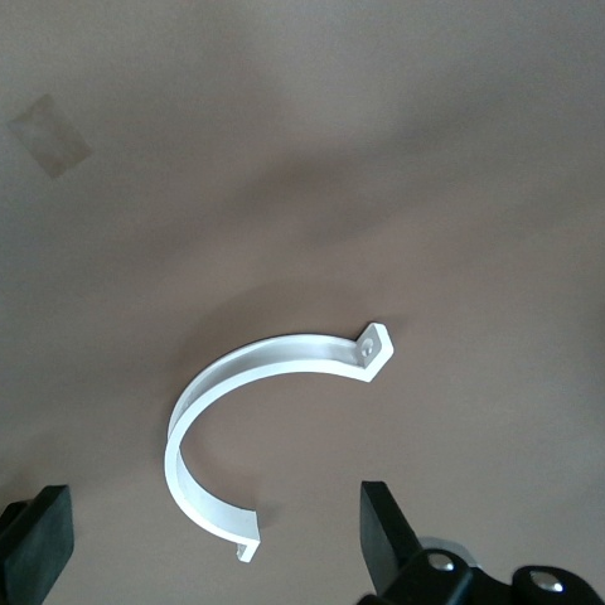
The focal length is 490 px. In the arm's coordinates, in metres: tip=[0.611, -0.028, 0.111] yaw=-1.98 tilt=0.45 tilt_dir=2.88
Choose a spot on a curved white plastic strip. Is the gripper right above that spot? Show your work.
Curved white plastic strip: at (359, 359)
Where the gripper would land: (213, 310)
Error right in the image ≈ 0.080 m
Error up in the image ≈ -0.029 m
Image right, in the arm's axes = (cos(yaw), sin(yaw)) = (cos(-1.98), sin(-1.98)) = (-0.398, -0.917)
Image up, in the arm's axes = (-sin(yaw), cos(yaw)) = (0.917, -0.398)
Move = error right · image right + error up · image up = 0.080 · (-0.398, -0.917) + (-0.029) · (0.917, -0.398) = (-0.058, -0.062) m
Goal = tip + move = (0.611, -0.028) + (-0.058, -0.062) = (0.553, -0.090) m
Length of the move = √((-0.058)² + (-0.062)²) = 0.085 m
Lined up (within 0.02 m)? 0.085 ≥ 0.02, so no
